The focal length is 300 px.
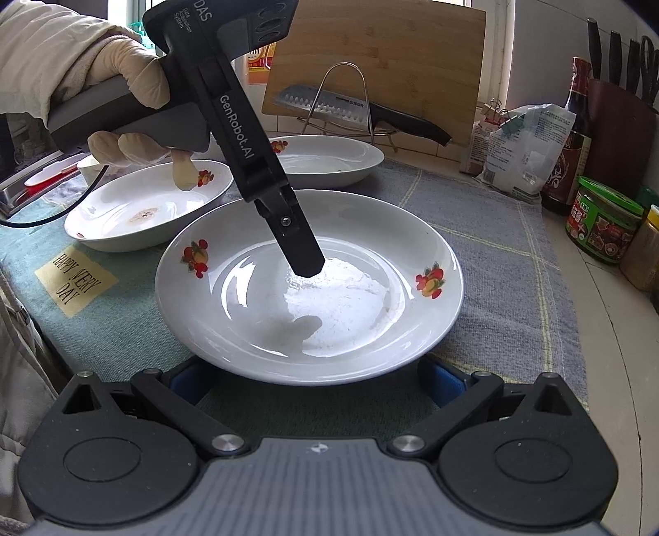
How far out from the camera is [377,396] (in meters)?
0.142

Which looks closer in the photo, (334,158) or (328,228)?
(328,228)

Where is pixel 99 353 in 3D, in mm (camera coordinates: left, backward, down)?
(137, -151, 46)

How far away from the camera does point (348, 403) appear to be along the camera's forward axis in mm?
140

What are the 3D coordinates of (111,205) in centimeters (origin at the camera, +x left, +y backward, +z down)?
(23.2, -27.8, -8.1)

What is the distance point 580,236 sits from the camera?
272mm

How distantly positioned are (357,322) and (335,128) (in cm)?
40.8

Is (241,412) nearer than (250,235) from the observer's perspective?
Yes

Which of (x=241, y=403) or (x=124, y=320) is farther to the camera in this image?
(x=124, y=320)

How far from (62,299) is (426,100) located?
499 millimetres

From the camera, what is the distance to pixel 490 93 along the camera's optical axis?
1.514 ft

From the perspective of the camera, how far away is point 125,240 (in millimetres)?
196

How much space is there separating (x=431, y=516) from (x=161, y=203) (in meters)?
0.339

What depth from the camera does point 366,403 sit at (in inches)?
5.51

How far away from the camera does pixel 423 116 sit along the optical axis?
0.389 meters

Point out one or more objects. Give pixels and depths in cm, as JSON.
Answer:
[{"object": "packet", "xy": [528, 150], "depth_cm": 32.8}, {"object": "plate", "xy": [358, 292], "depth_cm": 17.3}, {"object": "knife", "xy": [354, 111], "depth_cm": 41.6}]

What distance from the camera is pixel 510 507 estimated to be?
3.3 cm

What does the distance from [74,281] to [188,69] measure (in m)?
0.200
